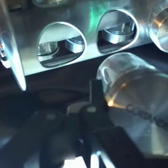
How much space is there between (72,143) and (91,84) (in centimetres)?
4.7

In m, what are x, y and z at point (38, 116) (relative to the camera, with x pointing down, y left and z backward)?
(0.014, 0.020, -0.118)

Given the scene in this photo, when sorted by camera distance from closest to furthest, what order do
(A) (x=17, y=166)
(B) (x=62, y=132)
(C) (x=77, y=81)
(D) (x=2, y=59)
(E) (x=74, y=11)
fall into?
(A) (x=17, y=166)
(B) (x=62, y=132)
(E) (x=74, y=11)
(D) (x=2, y=59)
(C) (x=77, y=81)

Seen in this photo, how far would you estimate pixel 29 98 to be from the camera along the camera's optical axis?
459mm

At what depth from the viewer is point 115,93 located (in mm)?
135

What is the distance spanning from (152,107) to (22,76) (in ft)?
0.422

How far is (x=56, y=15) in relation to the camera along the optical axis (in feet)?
0.786

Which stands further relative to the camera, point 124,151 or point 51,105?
point 51,105

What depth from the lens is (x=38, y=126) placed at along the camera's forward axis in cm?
11.2

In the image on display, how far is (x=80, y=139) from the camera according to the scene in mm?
119

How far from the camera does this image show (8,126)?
1.373ft

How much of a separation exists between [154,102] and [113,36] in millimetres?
154

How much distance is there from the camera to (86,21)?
0.811ft

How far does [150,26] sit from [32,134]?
0.191 m

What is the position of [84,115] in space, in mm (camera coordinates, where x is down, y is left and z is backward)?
(14, 0, -122)

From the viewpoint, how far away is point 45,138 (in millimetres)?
107

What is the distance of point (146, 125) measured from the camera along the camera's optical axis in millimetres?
132

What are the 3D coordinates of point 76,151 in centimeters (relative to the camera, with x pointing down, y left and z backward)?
(3.1, 0.3, -12.2)

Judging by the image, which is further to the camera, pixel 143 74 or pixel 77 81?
pixel 77 81

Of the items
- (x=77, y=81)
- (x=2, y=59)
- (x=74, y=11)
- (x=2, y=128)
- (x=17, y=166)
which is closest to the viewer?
(x=17, y=166)

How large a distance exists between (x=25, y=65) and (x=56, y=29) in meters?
0.044

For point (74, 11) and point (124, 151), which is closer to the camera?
point (124, 151)

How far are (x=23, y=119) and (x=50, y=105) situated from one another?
60mm
